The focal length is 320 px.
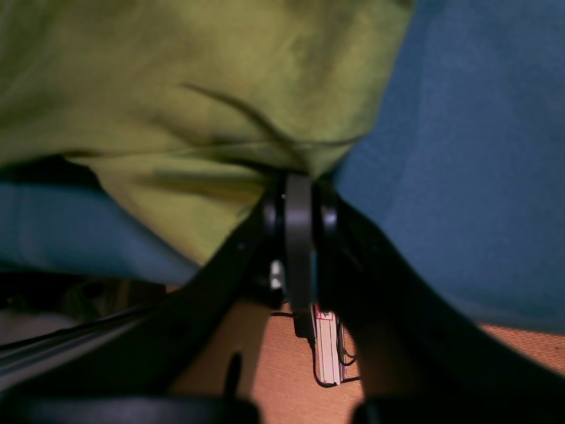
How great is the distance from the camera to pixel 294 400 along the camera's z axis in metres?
1.020

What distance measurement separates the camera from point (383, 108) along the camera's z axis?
12.6 centimetres

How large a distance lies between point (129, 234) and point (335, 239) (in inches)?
6.36

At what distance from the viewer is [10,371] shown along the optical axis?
25.7cm

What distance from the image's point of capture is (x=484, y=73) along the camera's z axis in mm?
109

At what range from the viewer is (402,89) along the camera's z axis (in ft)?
0.401

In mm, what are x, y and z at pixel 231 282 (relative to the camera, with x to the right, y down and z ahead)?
(-11, 15, 71)

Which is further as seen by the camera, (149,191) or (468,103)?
(149,191)

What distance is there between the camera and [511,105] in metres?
0.105

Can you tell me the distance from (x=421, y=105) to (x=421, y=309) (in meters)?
0.088

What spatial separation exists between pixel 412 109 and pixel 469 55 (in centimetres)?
2.6

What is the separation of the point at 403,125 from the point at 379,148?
0.012 meters

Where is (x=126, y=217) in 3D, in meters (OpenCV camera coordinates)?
(-0.096, 0.003, 0.209)

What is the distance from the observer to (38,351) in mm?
277

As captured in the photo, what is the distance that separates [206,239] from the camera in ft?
0.477

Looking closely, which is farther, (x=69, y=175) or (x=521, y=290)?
(x=69, y=175)

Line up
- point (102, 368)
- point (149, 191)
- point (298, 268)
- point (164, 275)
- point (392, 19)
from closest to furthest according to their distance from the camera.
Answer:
point (102, 368)
point (298, 268)
point (392, 19)
point (149, 191)
point (164, 275)

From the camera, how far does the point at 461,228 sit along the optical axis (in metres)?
0.114

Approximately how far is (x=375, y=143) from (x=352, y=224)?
0.053 meters

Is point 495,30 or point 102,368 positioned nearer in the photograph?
point 102,368

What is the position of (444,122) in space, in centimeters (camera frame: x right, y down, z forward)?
(6.1, -3.3, 11.6)

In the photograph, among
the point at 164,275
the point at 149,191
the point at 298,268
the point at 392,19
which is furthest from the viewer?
the point at 164,275

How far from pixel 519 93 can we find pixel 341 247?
0.084m
